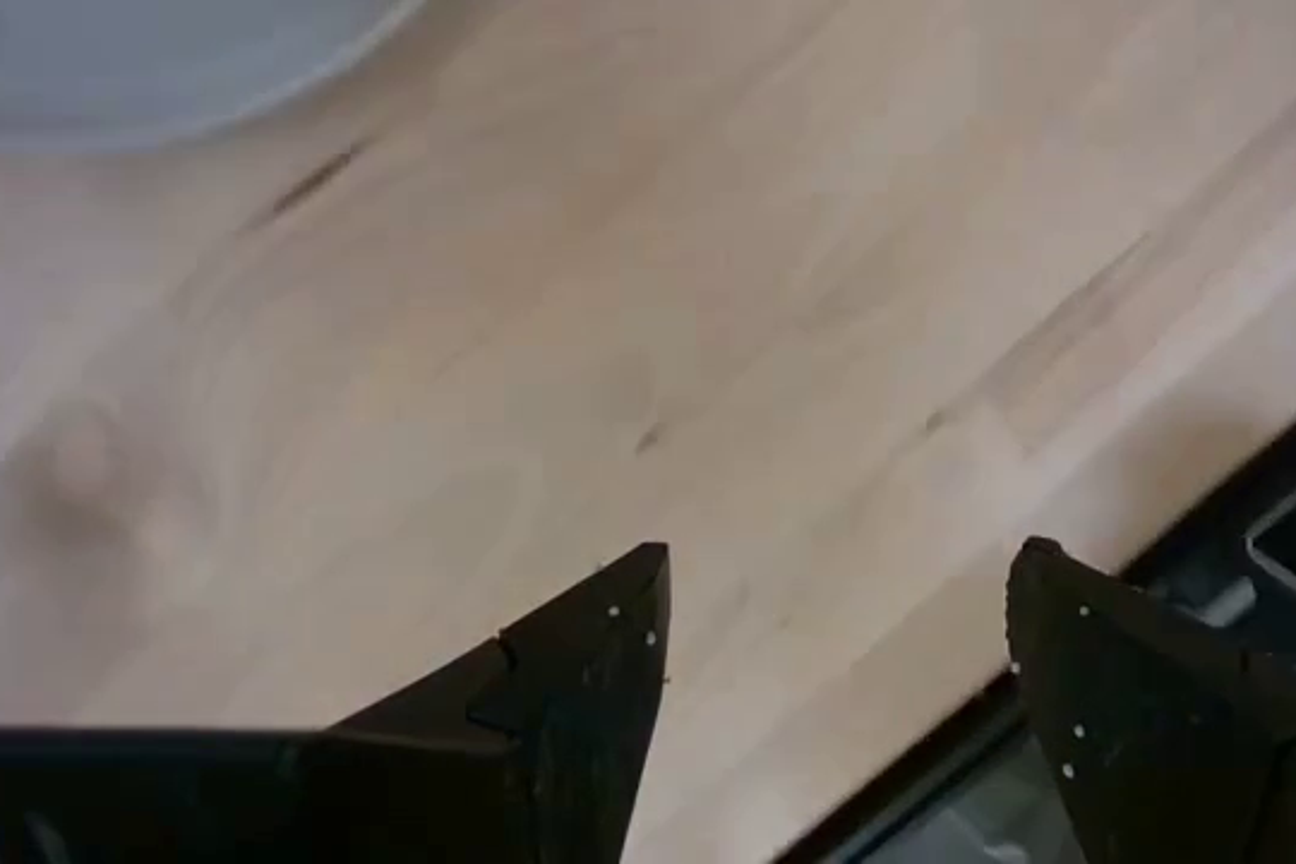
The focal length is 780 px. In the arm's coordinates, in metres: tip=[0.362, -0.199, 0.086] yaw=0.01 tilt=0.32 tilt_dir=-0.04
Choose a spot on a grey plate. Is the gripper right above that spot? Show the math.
Grey plate: pixel (97, 73)
Where the gripper would land: (668, 396)
Error right in the image ~ -0.097 m
Error up in the image ~ 0.070 m
Image right, in the arm's axes = (cos(yaw), sin(yaw)) = (cos(0.01), sin(0.01)) = (1.000, 0.010)
Image up, in the arm's axes = (-sin(yaw), cos(yaw)) = (-0.010, 1.000)
Move = error right * image right + error up * image up = -0.097 * (1.000, 0.010) + 0.070 * (-0.010, 1.000) = (-0.098, 0.069) m
Target = tip + move = (0.362, -0.199) + (-0.098, 0.069) = (0.264, -0.130) m
Length of the move = sqrt((-0.098)**2 + 0.069**2) = 0.120 m
Lined up (within 0.02 m)? 0.120 >= 0.02, so no
